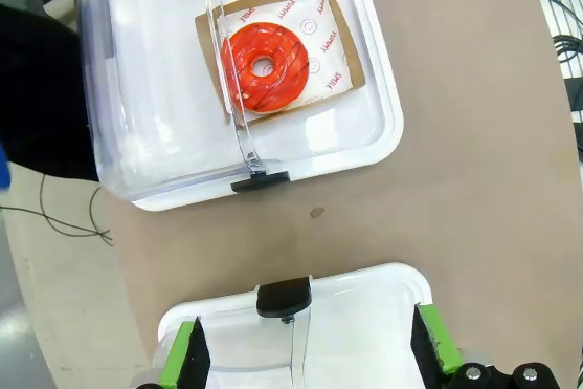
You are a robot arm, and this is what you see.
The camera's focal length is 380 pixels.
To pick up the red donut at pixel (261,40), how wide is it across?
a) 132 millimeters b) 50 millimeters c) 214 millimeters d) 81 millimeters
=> d
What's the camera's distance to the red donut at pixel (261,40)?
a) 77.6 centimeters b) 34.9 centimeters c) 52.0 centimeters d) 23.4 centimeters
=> b
